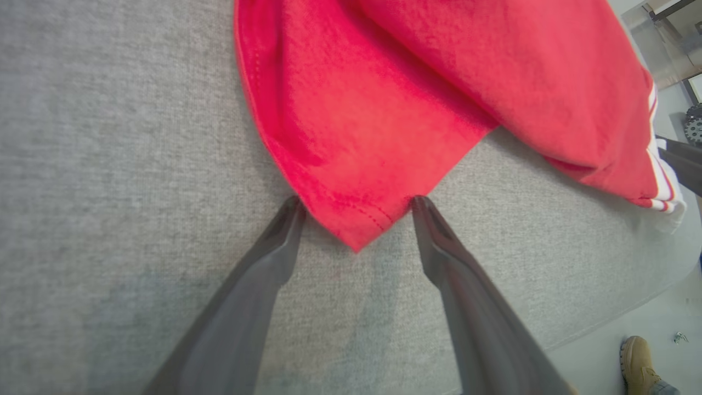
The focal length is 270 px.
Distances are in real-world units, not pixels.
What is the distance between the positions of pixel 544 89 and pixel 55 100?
0.587 feet

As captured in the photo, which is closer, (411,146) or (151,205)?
(151,205)

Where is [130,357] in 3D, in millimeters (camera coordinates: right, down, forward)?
(-63, 48, 73)

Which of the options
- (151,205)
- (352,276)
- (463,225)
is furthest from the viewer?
(463,225)

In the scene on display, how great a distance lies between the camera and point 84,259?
0.229 ft

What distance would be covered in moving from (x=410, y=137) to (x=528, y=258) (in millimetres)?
101

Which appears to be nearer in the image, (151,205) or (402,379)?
(151,205)

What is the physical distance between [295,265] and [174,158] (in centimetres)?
5.1

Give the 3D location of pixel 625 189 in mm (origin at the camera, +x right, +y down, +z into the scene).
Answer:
(182, 0, 170)

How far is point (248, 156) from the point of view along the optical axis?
0.090 metres

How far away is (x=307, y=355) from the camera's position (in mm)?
95

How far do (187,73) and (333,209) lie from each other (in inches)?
2.55

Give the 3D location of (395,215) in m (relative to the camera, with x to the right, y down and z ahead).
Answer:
(0.018, 0.010, 0.106)

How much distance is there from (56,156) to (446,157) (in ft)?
0.442

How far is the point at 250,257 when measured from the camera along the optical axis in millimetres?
75

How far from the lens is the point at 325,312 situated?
98mm

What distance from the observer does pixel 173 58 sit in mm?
83

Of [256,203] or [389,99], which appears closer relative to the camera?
[256,203]

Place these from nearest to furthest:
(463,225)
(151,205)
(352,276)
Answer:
(151,205) < (352,276) < (463,225)

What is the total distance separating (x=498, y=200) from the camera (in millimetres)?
139

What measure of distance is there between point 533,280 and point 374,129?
130 mm

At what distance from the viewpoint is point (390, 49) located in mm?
112

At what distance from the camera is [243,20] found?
0.295 feet
